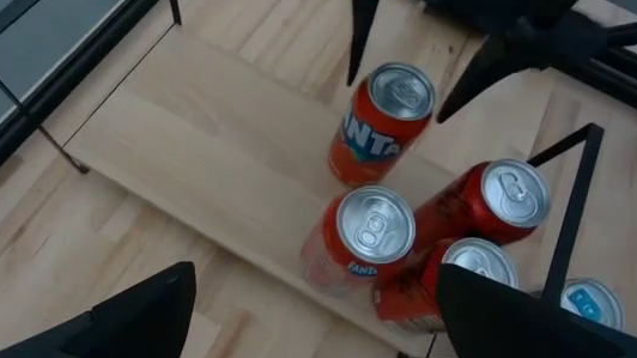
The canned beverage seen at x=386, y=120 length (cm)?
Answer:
approx. 12.3 centimeters
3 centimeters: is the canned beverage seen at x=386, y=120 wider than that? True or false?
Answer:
true
